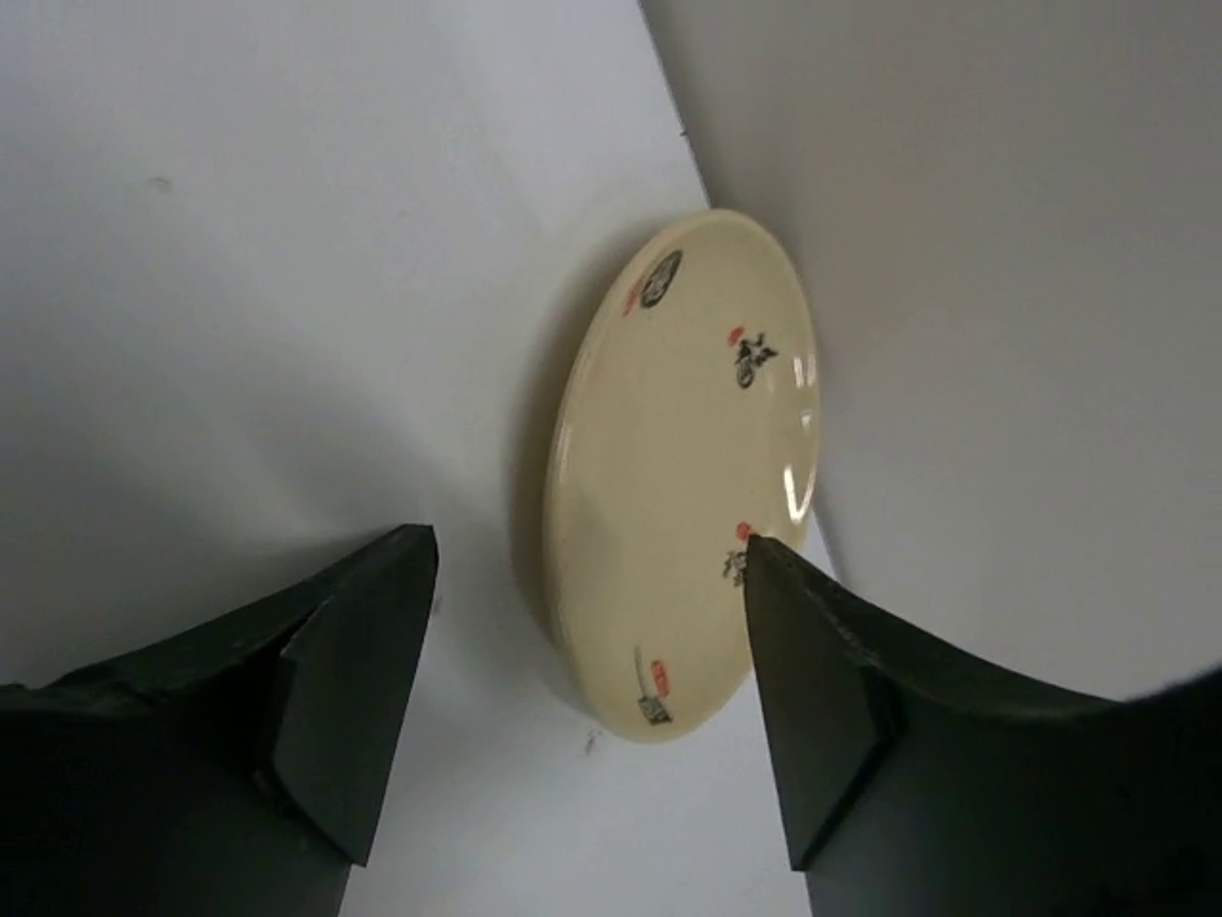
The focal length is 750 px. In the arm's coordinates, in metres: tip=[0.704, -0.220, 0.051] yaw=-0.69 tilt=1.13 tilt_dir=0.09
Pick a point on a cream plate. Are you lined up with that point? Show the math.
Cream plate: at (684, 447)
Where the gripper would land if it went straight down: (476, 527)
Gap right in the picture ≈ 0.080 m
Gap up in the picture ≈ 0.007 m
Picture right, in the arm's axes = (cos(yaw), sin(yaw)) = (cos(-0.69), sin(-0.69)) = (0.771, -0.637)
Picture up, in the arm's axes = (-sin(yaw), cos(yaw)) = (0.637, 0.771)
Move = gap right × picture right + gap up × picture up = 0.080 × (0.771, -0.637) + 0.007 × (0.637, 0.771) = (0.066, -0.046) m
New position = tip + move = (0.704, -0.220) + (0.066, -0.046) = (0.770, -0.266) m
Distance to move = √(0.066² + (-0.046)²) = 0.080 m
Lined up (within 0.02 m)? 0.080 ≥ 0.02, so no
